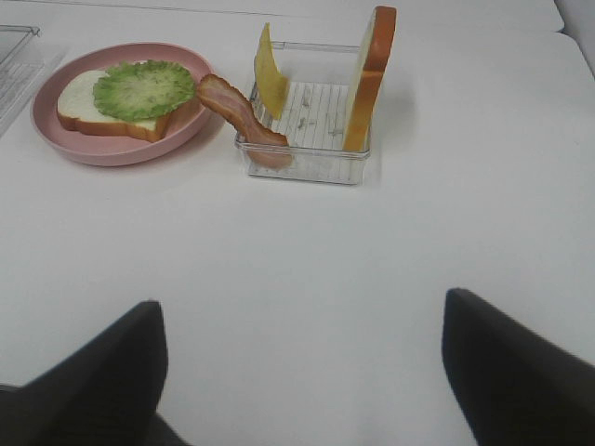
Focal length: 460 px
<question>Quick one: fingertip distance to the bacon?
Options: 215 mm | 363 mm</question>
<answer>363 mm</answer>
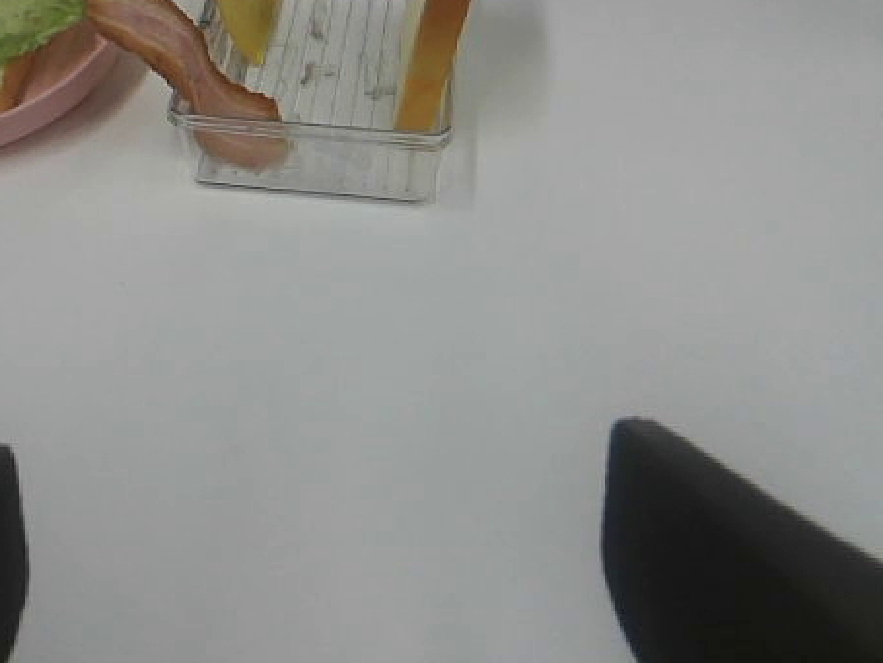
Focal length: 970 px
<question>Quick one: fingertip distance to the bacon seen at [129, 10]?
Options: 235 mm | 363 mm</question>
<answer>363 mm</answer>
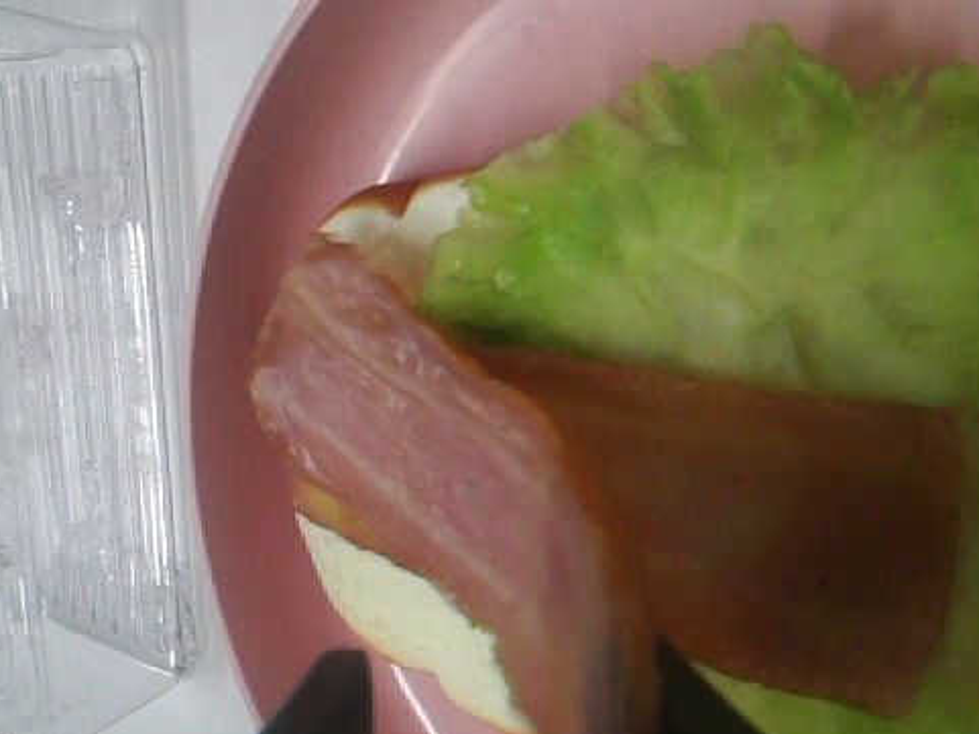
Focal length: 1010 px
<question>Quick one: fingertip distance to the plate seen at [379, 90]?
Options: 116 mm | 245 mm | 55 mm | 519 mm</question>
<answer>116 mm</answer>
